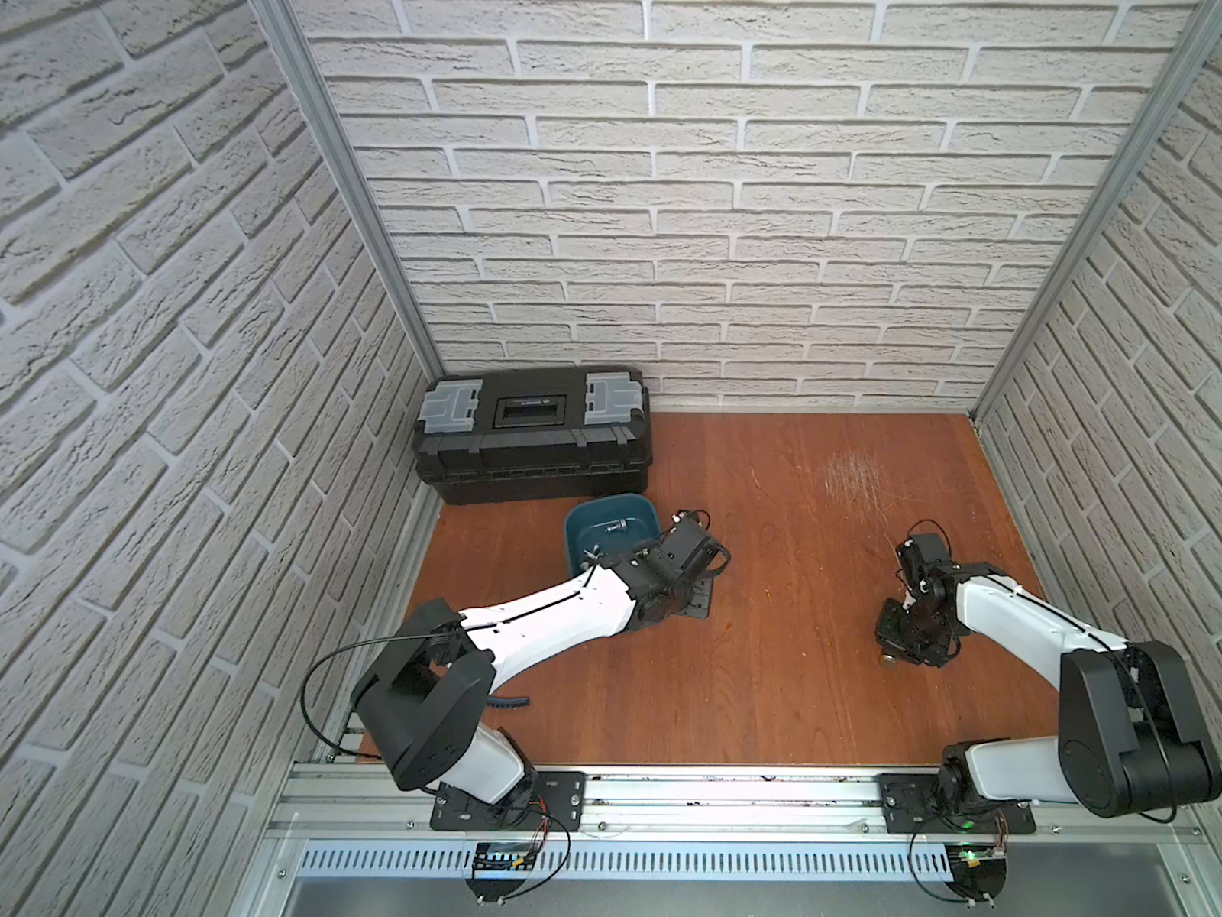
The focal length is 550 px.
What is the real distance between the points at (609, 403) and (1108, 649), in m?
0.771
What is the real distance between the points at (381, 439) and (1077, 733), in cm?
105.1
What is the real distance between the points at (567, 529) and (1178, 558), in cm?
90.7
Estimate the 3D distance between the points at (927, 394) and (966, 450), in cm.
15.6
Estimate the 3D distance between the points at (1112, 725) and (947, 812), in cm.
37.5
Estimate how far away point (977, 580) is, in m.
0.638
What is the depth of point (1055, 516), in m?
1.020
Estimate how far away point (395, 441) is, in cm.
103.2
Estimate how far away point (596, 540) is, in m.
1.020
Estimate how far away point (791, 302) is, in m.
1.064
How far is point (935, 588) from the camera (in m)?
0.670
